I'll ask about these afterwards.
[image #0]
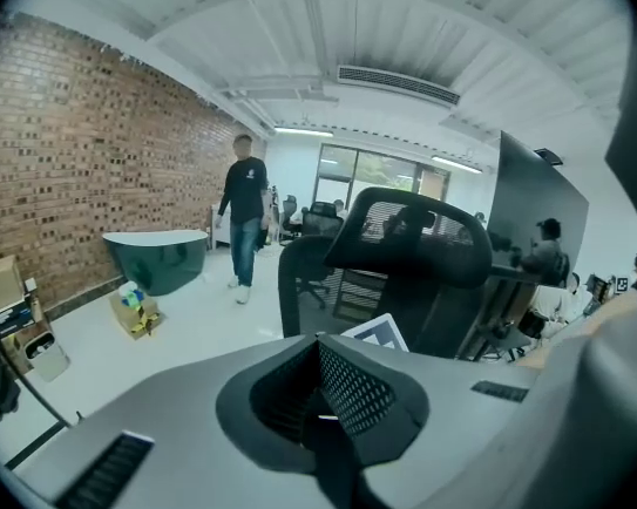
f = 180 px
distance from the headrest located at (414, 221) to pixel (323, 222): 1.83 m
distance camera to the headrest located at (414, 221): 0.29 m
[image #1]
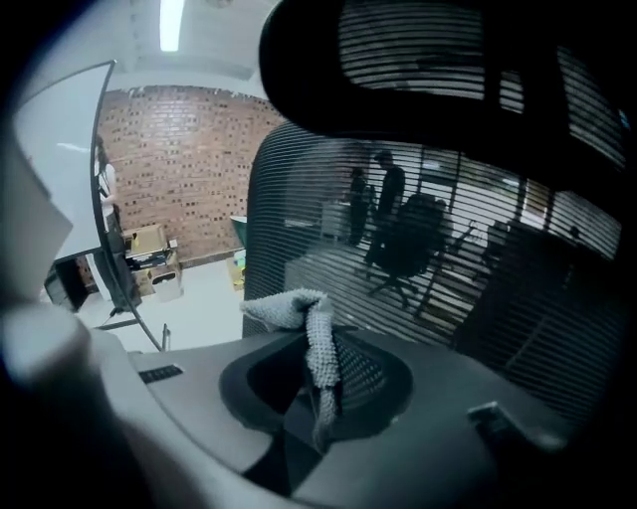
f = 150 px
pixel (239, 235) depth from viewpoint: 1.89 m
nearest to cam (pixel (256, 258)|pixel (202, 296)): pixel (256, 258)
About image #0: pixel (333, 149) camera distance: 3.93 m
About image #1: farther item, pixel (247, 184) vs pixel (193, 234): pixel (247, 184)
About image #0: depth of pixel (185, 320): 1.32 m
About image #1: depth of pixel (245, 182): 1.91 m
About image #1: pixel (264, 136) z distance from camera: 1.80 m
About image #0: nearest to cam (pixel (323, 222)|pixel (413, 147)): pixel (323, 222)
